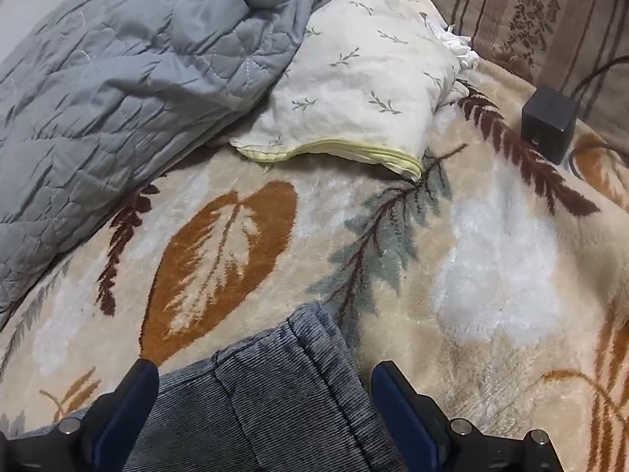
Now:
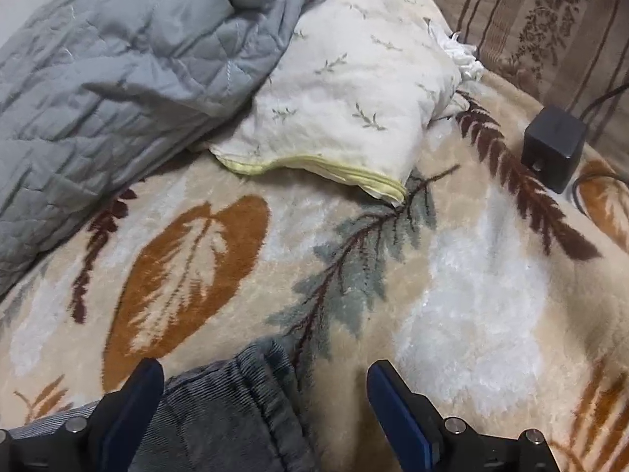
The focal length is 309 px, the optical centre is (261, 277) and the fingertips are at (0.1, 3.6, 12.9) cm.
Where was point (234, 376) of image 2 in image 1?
[287, 338]
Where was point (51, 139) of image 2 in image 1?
[74, 136]
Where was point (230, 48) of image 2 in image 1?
[248, 45]
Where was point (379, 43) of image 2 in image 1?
[386, 37]
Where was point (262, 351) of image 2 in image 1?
[312, 311]
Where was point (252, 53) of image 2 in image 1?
[269, 50]
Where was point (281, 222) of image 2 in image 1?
[309, 203]
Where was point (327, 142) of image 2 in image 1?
[348, 127]
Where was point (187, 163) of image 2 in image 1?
[207, 157]
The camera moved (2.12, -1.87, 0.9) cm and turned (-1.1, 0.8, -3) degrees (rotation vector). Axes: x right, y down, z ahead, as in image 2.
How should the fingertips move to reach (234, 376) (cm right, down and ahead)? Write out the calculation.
In image 1: (287, 338)
Lens distortion: small
Without the rotation = (287, 338) rotated by (1.1, -0.8, 3) degrees = (280, 333)
Parallax in x = 280 - 234 = 46 px
Pixels from centre = 280 - 261 = 19 px
Depth = (focal length * move right - pixels from centre * move ahead) / parallax = (309 * 2.12 - 19 * 0.9) / 46 = (655.08 - 17.1) / 46 = 637.98 / 46 = 13.9 cm
Right of the camera ~ -1.3 cm
Down from the camera ~ 4.7 cm
Offset = (right, down, depth) - fingertips = (-1.3, 4.7, 13.9) - (0.1, 3.6, 12.9) = (-1.4, 1.1, 1.0) cm
If I closed now, would that point be between the fingertips? maybe
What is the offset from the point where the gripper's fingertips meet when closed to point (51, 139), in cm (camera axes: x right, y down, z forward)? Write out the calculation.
In image 1: (74, 136)
Lens distortion: too large to triangulate
Estimated depth ~ 21.3 cm
Right of the camera ~ -19.2 cm
Down from the camera ~ -12.6 cm
Offset = (right, down, depth) - fingertips = (-19.2, -12.6, 21.3) - (0.1, 3.6, 12.9) = (-19.3, -16.2, 8.4) cm
If I closed now, would that point be between the fingertips? no
